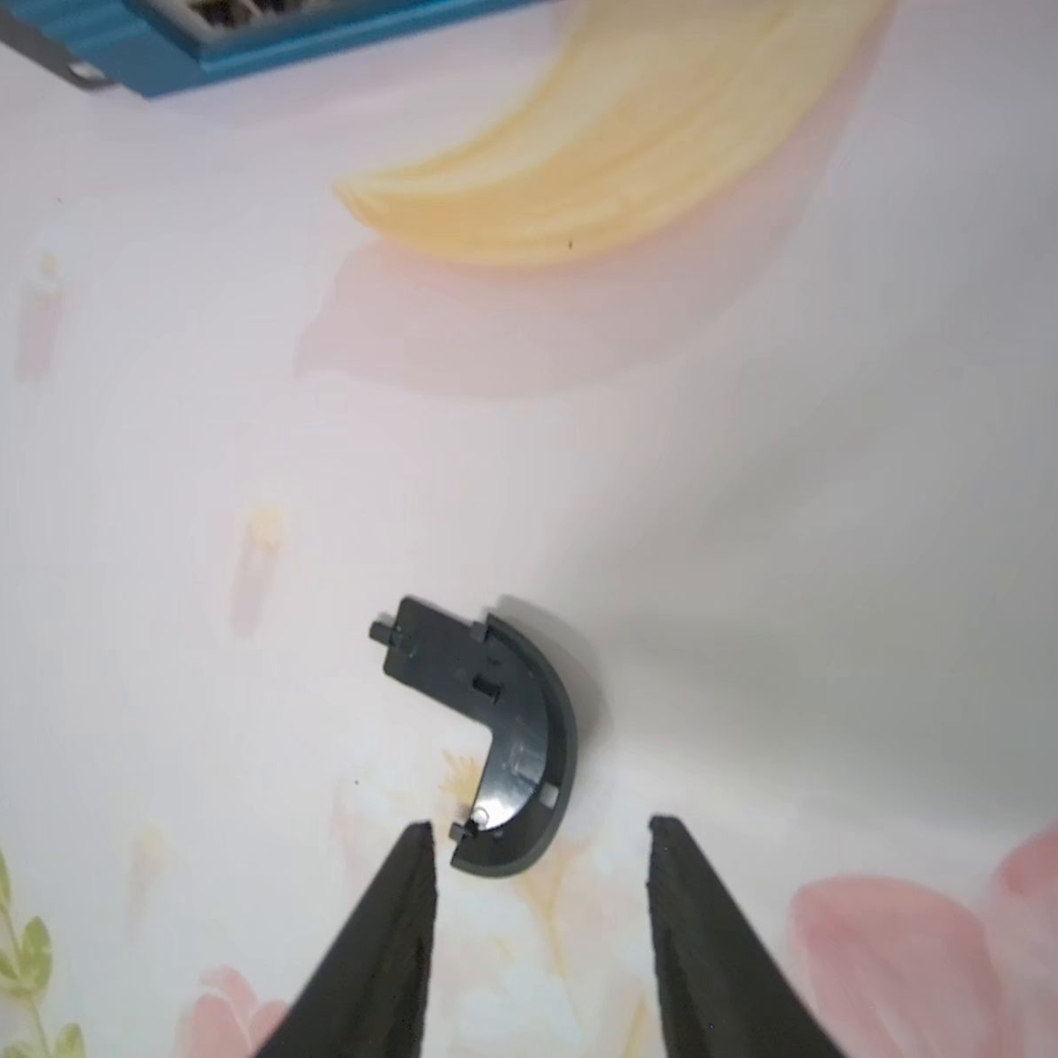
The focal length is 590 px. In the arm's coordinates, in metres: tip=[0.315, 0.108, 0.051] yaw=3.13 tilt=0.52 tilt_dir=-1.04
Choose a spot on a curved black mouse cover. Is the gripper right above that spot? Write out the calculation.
Curved black mouse cover: at (495, 725)
Going straight down, the gripper lands at: (593, 750)
Offset right in the image ~ -0.022 m
Offset up in the image ~ 0.005 m
Image right, in the arm's axes = (cos(yaw), sin(yaw)) = (cos(3.13), sin(3.13)) = (-1.000, 0.012)
Image up, in the arm's axes = (-sin(yaw), cos(yaw)) = (-0.012, -1.000)
Move = offset right * image right + offset up * image up = -0.022 * (-1.000, 0.012) + 0.005 * (-0.012, -1.000) = (0.022, -0.005) m
Target = tip + move = (0.315, 0.108) + (0.022, -0.005) = (0.337, 0.103) m
Length of the move = sqrt(0.022**2 + (-0.005)**2) = 0.023 m
Lined up (within 0.02 m)? 0.023 >= 0.02, so no
